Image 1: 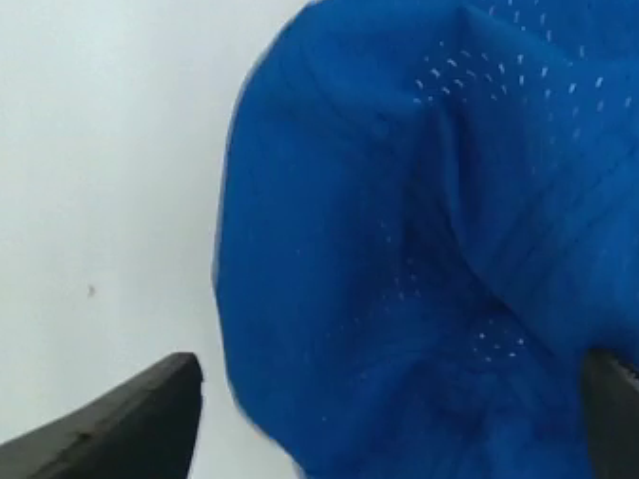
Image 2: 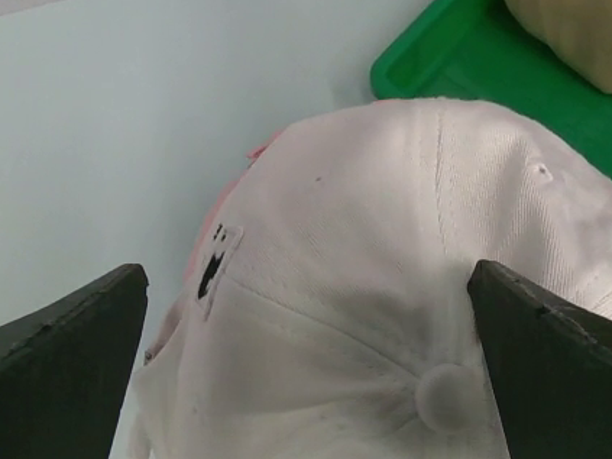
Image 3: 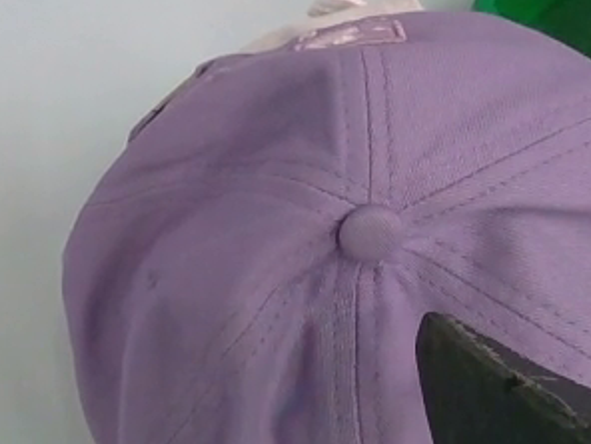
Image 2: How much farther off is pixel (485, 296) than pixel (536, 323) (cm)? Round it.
3

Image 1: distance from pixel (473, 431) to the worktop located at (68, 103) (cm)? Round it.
44

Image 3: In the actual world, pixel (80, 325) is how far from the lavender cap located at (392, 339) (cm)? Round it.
10

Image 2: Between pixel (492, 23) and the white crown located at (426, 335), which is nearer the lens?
white crown located at (426, 335)

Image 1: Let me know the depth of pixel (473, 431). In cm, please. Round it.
16

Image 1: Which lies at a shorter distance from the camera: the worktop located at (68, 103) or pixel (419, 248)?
pixel (419, 248)

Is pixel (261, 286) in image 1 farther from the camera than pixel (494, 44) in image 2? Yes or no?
no

